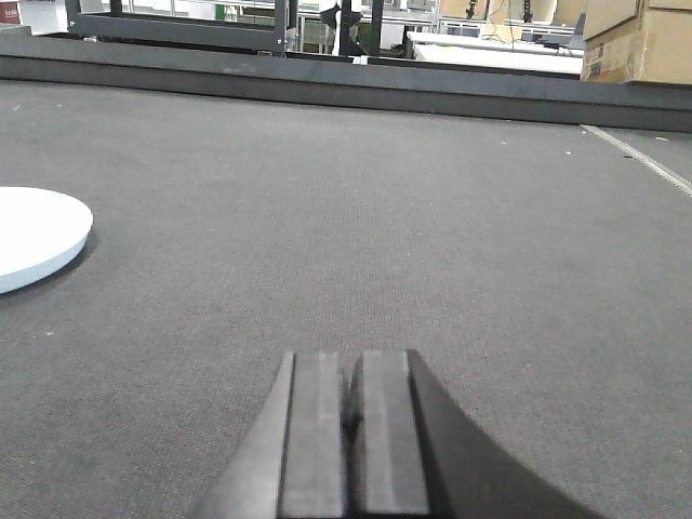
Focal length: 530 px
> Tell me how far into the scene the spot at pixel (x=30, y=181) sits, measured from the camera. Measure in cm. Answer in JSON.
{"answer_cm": 56.9}
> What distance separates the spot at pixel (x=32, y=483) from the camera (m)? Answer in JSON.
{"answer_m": 0.267}
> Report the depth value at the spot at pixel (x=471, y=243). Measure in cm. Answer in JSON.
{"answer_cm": 50.0}
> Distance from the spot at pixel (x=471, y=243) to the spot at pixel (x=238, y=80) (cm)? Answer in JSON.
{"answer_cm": 69.8}
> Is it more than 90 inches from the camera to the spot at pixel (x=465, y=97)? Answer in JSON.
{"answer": false}
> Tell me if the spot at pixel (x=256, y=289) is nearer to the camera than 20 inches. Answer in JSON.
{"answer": true}
